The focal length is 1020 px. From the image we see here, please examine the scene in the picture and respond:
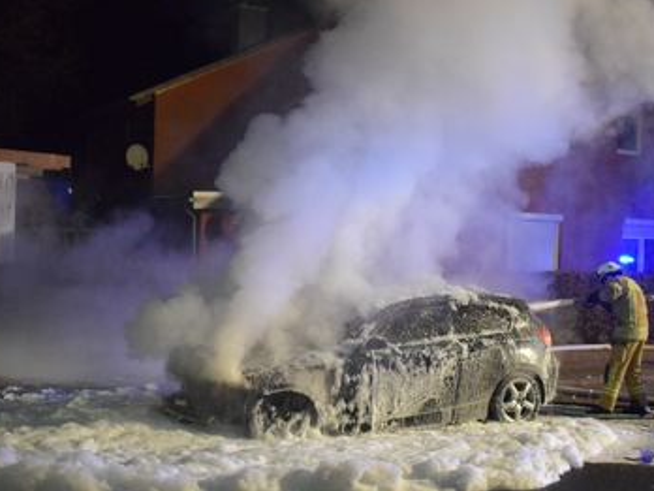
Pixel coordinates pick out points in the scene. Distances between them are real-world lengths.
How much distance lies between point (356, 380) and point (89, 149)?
1889 cm

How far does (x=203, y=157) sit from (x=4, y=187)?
242 inches

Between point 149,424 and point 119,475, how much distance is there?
186 cm

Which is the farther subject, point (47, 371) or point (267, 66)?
point (267, 66)

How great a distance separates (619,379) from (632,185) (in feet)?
45.6

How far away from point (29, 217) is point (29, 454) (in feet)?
43.7

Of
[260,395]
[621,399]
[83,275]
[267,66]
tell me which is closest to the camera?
[260,395]

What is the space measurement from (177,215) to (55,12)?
818cm

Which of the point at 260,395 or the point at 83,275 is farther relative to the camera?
the point at 83,275

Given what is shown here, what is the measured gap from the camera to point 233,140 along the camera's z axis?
22.1 m

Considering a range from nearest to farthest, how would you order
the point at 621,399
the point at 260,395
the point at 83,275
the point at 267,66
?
the point at 260,395
the point at 621,399
the point at 83,275
the point at 267,66

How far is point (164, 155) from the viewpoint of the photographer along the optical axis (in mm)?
21693

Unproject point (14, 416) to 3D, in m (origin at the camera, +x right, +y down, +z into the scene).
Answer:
(-2.77, 1.51, 8.83)

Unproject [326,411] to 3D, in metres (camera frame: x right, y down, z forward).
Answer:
(-0.01, 1.44, 8.83)

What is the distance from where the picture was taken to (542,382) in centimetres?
1035

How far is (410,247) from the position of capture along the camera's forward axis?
11.0 meters

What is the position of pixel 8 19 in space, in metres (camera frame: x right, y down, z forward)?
(-7.79, -5.52, 24.76)

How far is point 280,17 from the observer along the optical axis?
24584 mm

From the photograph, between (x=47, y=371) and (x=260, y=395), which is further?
(x=47, y=371)

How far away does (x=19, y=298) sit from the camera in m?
14.7

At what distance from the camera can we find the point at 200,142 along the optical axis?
2197 cm

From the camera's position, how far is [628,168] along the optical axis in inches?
959

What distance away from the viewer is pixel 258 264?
9.41 meters
